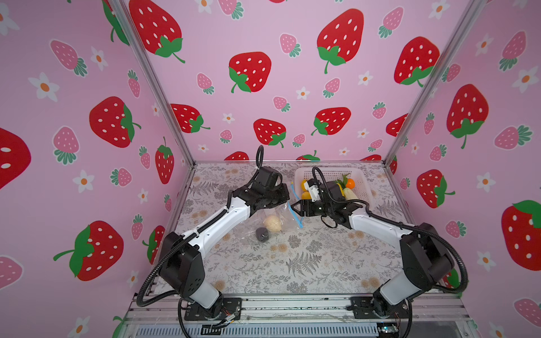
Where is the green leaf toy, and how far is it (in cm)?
(345, 180), 106.7 cm
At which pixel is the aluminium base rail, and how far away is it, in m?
(433, 315), 0.744 m
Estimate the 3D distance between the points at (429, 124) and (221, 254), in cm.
109.6
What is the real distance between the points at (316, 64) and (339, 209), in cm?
61.2
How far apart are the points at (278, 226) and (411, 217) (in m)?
0.698
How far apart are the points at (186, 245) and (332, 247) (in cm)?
64.3
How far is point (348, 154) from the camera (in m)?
1.244
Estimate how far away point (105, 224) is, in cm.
66.1
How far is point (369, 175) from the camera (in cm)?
118.2
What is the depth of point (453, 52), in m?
0.795
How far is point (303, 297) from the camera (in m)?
0.786
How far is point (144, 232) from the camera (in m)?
0.837
